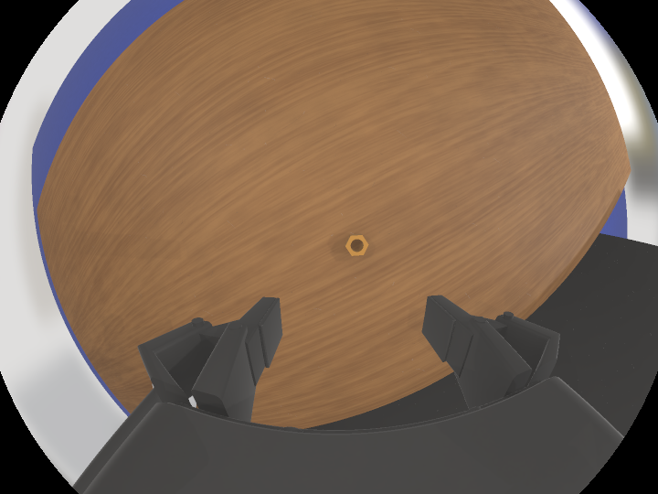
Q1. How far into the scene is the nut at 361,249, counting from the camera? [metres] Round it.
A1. 0.21 metres.

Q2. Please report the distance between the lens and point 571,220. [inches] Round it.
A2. 8 inches.

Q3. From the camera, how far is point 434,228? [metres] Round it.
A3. 0.21 metres.

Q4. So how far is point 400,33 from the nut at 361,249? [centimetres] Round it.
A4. 28 centimetres.

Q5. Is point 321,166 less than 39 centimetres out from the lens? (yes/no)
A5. Yes.

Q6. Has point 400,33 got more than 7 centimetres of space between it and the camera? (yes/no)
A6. Yes.

